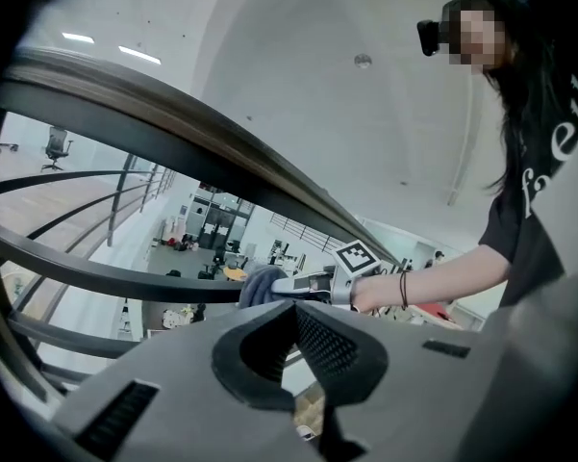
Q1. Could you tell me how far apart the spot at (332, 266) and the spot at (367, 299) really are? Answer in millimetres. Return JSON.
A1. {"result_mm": 81}

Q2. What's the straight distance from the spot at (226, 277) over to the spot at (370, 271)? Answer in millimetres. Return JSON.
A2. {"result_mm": 6749}

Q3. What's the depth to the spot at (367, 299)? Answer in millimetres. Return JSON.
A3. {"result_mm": 199}

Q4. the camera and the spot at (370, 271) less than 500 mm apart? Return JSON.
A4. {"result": true}

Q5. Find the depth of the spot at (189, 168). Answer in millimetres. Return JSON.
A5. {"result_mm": 150}

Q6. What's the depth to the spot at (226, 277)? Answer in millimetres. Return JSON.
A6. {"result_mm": 5983}

